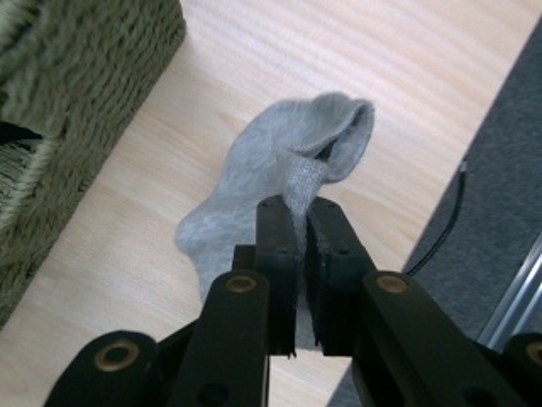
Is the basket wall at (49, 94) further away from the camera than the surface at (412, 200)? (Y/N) N
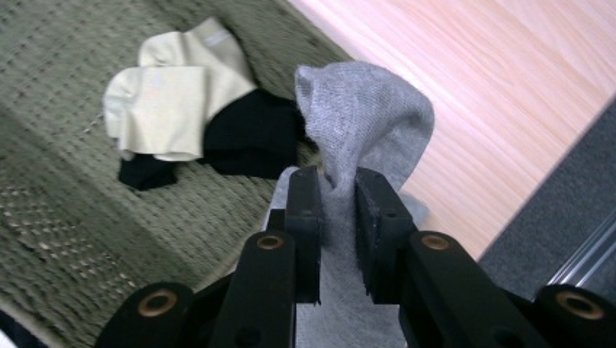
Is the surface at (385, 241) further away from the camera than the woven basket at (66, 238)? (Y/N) N
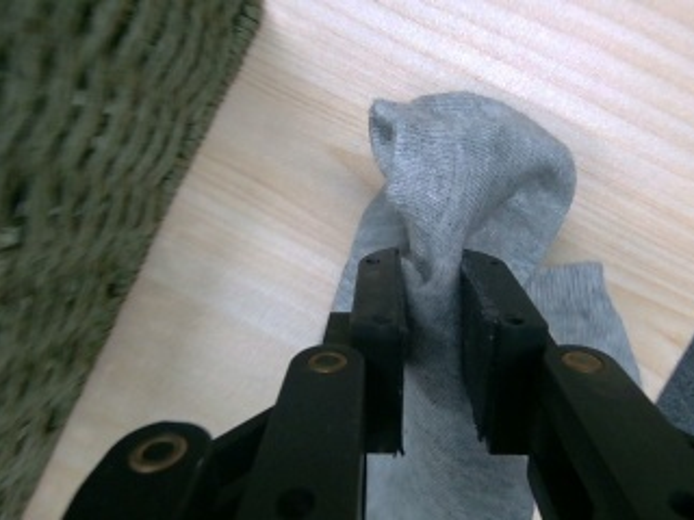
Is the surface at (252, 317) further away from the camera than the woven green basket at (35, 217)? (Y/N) Y
